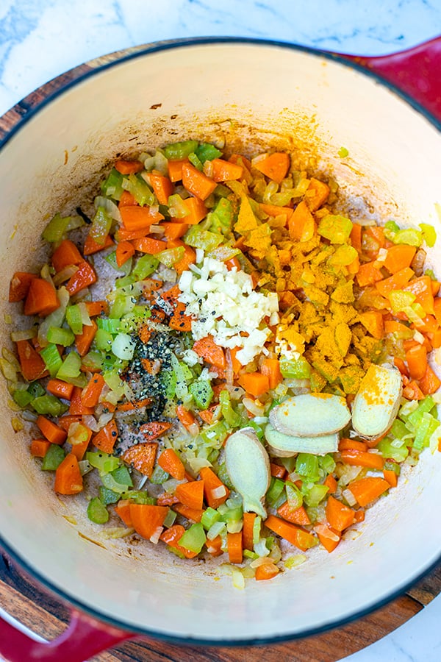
Input: Distance of the diced carrot at (290,532) from the lens, in m? Format: JSON
Output: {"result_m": 0.439}
Input: What's the camera's distance to the spot at pixel (220,57), in m? Format: JSON
Output: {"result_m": 0.398}
Input: What's the z-distance of the spot at pixel (410,217) from the camera, in m? Format: JSON
Output: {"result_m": 0.446}
Input: Is the spot at pixel (236,58) more distant from the camera than 0.8 m? Format: JSON
Output: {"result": false}
Input: is the spot at pixel (45,332) closer than 0.2 m to the camera
Format: JSON
Output: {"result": false}
